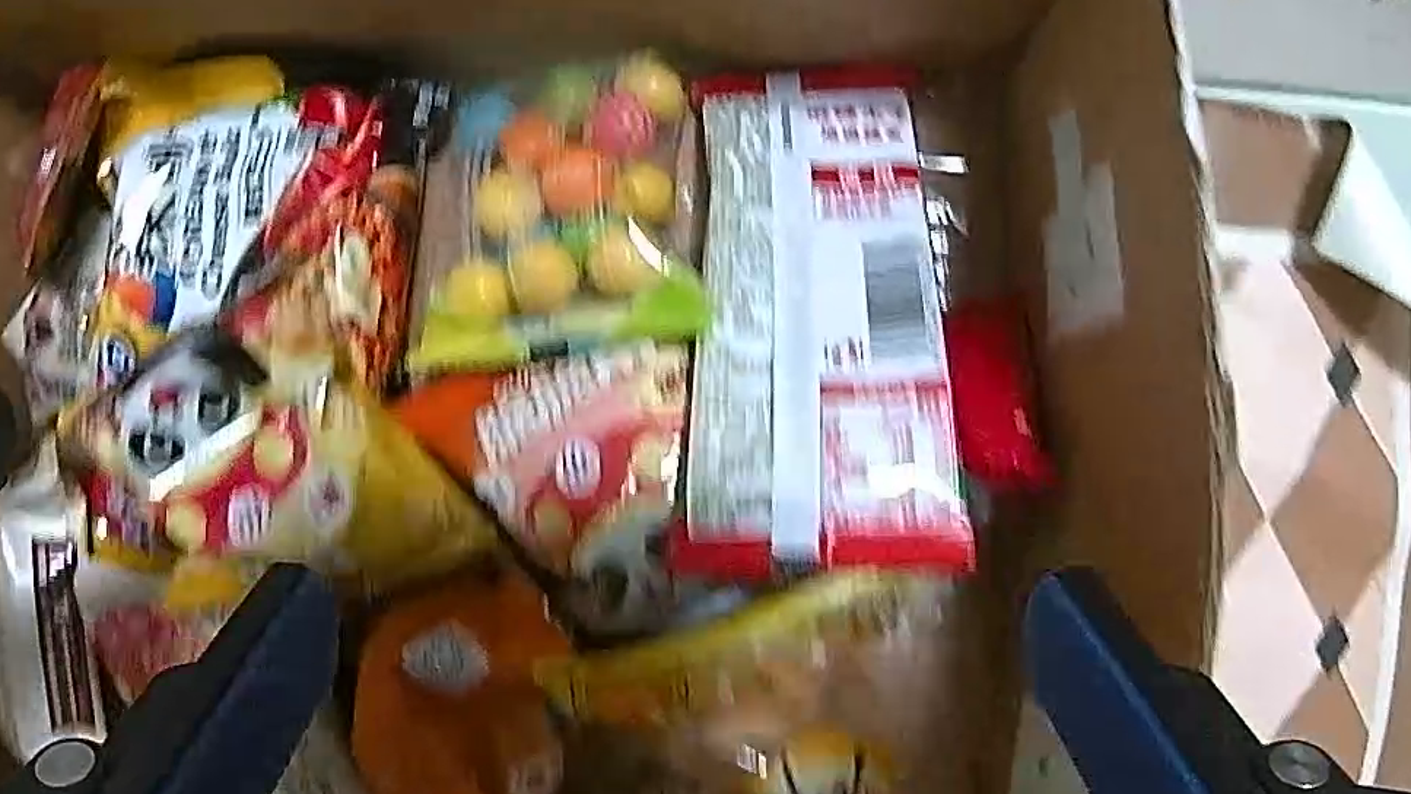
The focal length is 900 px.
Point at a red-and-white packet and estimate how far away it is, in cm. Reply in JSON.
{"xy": [816, 326], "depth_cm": 19.8}
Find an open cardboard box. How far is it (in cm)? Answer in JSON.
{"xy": [1111, 152], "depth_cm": 15.9}
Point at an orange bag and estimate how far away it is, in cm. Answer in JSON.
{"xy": [467, 733], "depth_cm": 18.5}
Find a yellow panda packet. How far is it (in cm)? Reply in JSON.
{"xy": [216, 457], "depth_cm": 18.2}
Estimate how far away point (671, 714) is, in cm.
16.4
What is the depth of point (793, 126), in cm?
22.7
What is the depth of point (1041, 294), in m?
0.203
